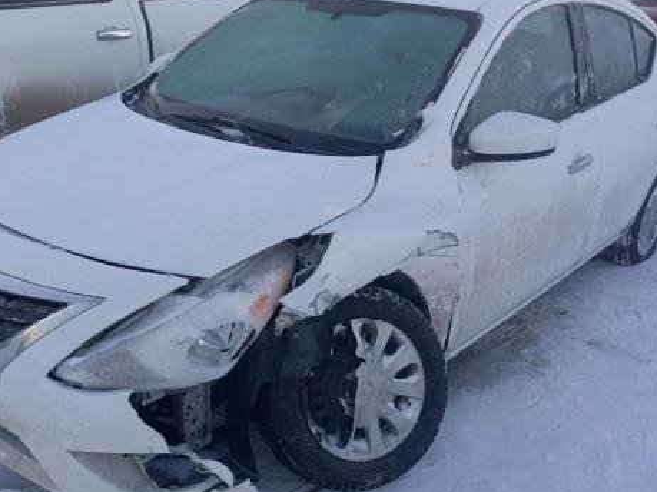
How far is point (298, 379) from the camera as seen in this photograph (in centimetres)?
240

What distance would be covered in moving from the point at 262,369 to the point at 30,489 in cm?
99

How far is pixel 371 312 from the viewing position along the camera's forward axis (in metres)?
2.54

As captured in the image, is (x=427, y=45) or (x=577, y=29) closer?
(x=427, y=45)

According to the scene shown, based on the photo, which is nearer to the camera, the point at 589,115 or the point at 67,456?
the point at 67,456

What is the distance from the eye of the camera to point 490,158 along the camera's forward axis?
2.83 metres

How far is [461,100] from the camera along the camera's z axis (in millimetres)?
2869

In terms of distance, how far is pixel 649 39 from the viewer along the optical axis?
4.40 metres

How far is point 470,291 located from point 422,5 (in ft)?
3.95

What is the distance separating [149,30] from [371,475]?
3475 millimetres

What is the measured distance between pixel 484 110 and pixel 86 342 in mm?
1717

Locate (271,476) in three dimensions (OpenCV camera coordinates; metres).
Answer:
(-0.21, 0.83, 2.80)

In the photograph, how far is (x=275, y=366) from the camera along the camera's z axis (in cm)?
235

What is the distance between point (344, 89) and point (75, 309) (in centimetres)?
143

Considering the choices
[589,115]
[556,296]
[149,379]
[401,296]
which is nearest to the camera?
[149,379]

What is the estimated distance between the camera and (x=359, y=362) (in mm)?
2567

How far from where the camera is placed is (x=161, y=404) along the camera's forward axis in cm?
228

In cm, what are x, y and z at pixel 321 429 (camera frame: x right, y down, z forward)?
(-2, 60, 256)

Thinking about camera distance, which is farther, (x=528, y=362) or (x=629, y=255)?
(x=629, y=255)

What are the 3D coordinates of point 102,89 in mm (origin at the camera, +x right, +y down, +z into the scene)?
(-1400, -970, 4823)

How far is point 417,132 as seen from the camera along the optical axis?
2.77 meters

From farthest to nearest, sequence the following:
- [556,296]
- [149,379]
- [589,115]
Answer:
[556,296], [589,115], [149,379]

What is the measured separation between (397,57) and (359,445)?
1484mm
